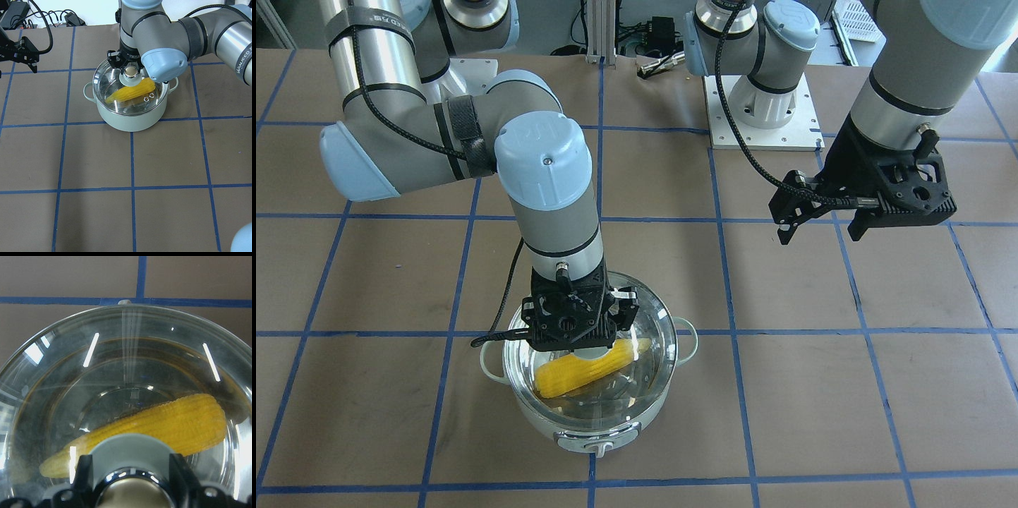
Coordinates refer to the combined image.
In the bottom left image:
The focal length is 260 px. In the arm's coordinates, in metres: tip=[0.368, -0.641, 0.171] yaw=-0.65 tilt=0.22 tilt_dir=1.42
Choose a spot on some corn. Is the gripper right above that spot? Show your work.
Corn: pixel (166, 422)
Spot straight below the gripper: (130, 468)
Offset right in the image: about 0.029 m
Offset up in the image: about 0.021 m
Image right, in the arm's axes = (cos(yaw), sin(yaw)) = (cos(-0.65), sin(-0.65)) = (0.796, -0.605)
Image up, in the arm's axes = (-sin(yaw), cos(yaw)) = (0.605, 0.796)
Move = offset right * image right + offset up * image up = 0.029 * (0.796, -0.605) + 0.021 * (0.605, 0.796) = (0.036, -0.001) m
Goal = tip + move = (0.368, -0.641) + (0.036, -0.001) = (0.404, -0.642) m
Length of the move = sqrt(0.036^2 + (-0.001)^2) = 0.036 m
Lined up (within 0.02 m)? 0.036 >= 0.02, so no
